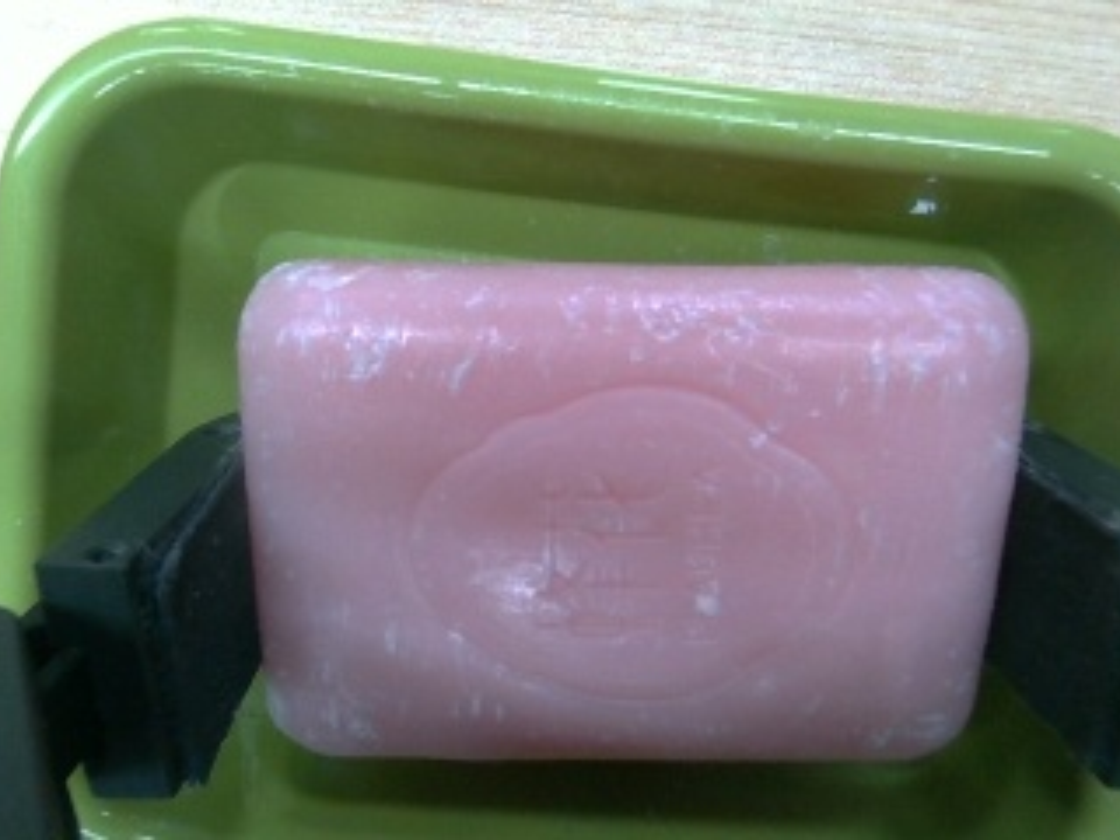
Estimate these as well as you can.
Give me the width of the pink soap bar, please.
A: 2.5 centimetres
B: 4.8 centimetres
B: 4.8 centimetres
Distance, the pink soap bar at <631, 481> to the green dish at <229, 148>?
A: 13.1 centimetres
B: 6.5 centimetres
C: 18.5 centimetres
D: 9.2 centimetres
B: 6.5 centimetres
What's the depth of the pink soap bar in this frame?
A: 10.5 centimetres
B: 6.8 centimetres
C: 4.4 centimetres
B: 6.8 centimetres
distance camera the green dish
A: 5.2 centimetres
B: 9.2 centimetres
B: 9.2 centimetres
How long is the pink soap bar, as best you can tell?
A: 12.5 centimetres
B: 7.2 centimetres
B: 7.2 centimetres
